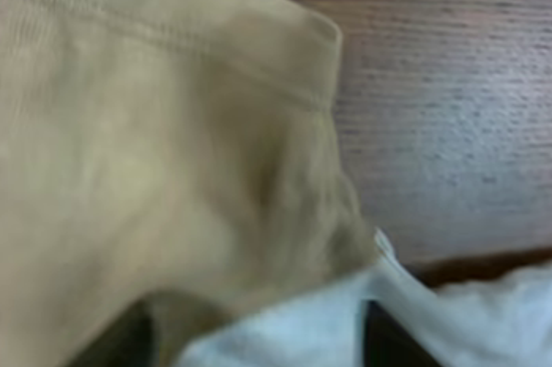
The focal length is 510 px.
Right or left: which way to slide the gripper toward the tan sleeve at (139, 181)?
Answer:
left
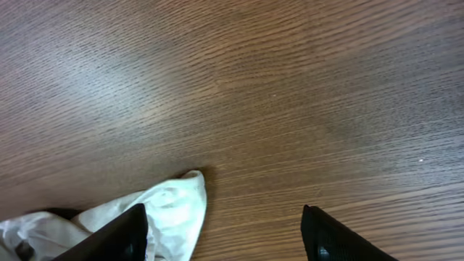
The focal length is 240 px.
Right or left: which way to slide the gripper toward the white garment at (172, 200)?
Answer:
left
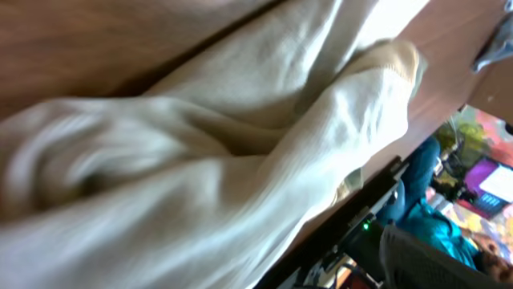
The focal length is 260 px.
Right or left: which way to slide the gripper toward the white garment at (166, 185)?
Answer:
left
